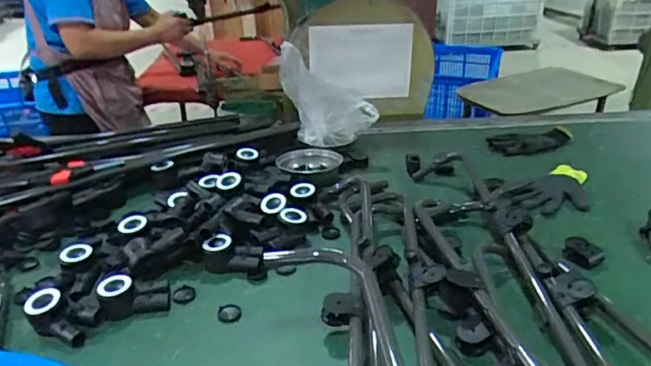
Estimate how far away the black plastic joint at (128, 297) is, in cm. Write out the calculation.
Opposite edges: (96, 298), (169, 284)
Real size ~ 11.5 cm
Size in pixels = sqrt((169 - 96)**2 + (298 - 284)**2) = 74 px
Focal length ~ 510 px
Distance = focal length * real size / size in pixels = 510 * 11.5 / 74 = 79.3 cm
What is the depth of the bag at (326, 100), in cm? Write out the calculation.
Opposite edges: (281, 46), (377, 119)
Real size ~ 28.3 cm
Size in pixels = sqrt((377 - 281)**2 + (119 - 46)**2) = 121 px
Distance = focal length * real size / size in pixels = 510 * 28.3 / 121 = 119.3 cm
